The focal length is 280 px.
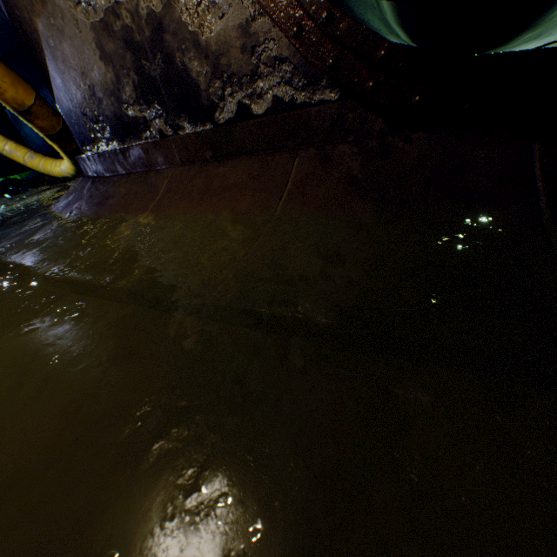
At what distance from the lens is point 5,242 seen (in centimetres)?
296

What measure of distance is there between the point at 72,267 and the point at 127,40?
1884mm

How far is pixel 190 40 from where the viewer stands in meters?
2.04

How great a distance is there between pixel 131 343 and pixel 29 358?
55cm

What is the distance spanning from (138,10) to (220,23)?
72cm

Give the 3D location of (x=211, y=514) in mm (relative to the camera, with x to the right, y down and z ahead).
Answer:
(-163, 580, 683)

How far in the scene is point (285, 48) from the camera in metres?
1.82

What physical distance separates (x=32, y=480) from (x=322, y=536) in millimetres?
879

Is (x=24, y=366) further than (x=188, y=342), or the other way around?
(x=24, y=366)

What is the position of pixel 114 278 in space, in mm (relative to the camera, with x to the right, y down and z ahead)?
(-974, -3, 1653)

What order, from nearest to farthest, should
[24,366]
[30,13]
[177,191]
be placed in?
[24,366], [177,191], [30,13]

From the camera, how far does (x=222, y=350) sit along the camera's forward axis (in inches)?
45.3

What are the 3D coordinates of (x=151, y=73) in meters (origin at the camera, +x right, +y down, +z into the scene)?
(-1.06, -1.71, 2.32)

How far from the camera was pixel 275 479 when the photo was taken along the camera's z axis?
720 mm

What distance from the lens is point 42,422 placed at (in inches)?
40.4

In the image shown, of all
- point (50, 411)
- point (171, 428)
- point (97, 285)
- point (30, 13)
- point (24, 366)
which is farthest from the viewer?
point (30, 13)

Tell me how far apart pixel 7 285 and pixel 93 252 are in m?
0.90

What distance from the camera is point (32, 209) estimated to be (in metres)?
4.52

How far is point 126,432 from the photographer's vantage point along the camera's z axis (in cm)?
92

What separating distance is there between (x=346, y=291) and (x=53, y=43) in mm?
3541

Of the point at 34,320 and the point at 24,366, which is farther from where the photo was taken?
the point at 34,320

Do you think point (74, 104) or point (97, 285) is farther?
point (74, 104)

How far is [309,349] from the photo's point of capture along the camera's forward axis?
1059mm
